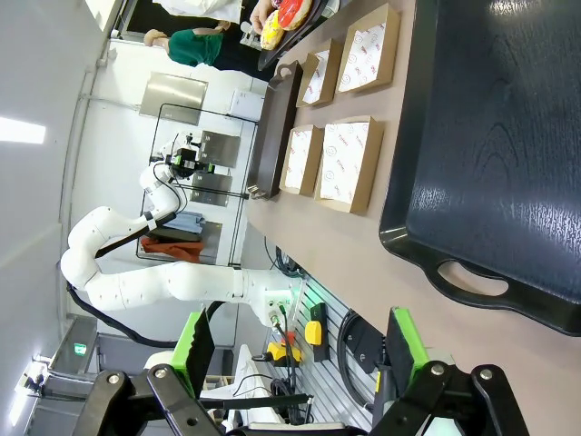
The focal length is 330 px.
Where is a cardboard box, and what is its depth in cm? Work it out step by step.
Pixel: (310, 165)
Endpoints: (295, 194), (309, 125)
Apparent size = √((309 - 295)² + (194 - 125)²) = 70 px
Physical size ≈ 14.7 cm
Distance = focal length × physical size / apparent size = 330 × 14.7 / 70 = 69.3 cm
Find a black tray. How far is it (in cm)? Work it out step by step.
Pixel: (279, 108)
Endpoints: (260, 197), (288, 64)
Apparent size = √((288 - 260)² + (197 - 64)²) = 136 px
Physical size ≈ 39.4 cm
Distance = focal length × physical size / apparent size = 330 × 39.4 / 136 = 95.6 cm
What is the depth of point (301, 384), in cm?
86.3
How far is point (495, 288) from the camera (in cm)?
24.6
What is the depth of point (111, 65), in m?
3.439
